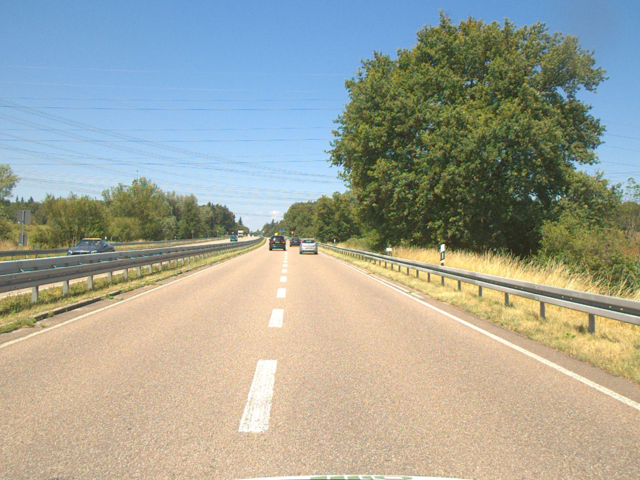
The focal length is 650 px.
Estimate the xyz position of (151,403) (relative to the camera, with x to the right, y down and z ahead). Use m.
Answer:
(-1.56, 1.44, 6.01)

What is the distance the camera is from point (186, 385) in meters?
6.81

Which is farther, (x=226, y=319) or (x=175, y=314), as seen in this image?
(x=175, y=314)

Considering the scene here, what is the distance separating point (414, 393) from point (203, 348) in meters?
3.57

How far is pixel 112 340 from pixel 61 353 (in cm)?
113

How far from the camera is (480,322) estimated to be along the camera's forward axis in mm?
12180

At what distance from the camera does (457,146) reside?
124 ft

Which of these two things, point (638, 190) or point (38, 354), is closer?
point (38, 354)

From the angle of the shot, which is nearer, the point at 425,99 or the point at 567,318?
the point at 567,318

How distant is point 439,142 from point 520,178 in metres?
5.06

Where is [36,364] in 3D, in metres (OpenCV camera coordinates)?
(-3.46, 1.44, 7.92)

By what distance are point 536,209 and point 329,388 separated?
37.0 meters

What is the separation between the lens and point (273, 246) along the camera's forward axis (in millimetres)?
74194

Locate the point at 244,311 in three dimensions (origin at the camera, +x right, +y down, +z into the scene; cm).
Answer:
(-158, 143, 1354)

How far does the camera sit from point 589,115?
1621 inches

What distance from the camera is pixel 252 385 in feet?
22.3

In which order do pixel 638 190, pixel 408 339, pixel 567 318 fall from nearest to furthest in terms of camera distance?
1. pixel 408 339
2. pixel 567 318
3. pixel 638 190

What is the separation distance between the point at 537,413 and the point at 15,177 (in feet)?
209

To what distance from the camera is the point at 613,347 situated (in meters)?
8.62

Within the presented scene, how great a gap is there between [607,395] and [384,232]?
152 feet

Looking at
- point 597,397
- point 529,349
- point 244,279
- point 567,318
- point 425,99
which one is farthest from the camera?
point 425,99

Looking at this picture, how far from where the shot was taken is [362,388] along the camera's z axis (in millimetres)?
6646

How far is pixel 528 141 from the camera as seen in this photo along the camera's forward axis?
115 feet
